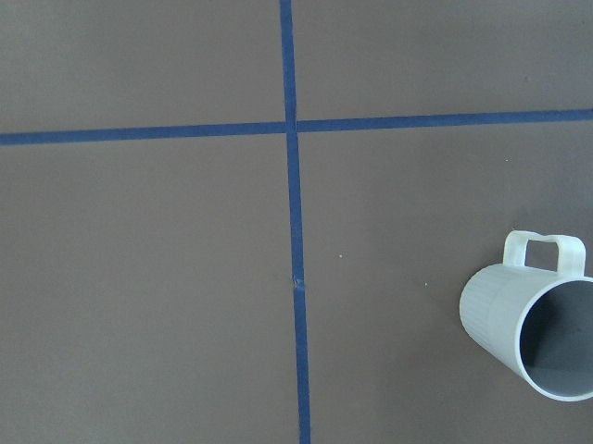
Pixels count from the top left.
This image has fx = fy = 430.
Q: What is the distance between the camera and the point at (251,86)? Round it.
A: Maybe 36 centimetres.
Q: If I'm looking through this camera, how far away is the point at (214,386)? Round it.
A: Close to 37 centimetres.
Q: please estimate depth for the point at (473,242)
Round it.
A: About 37 centimetres.
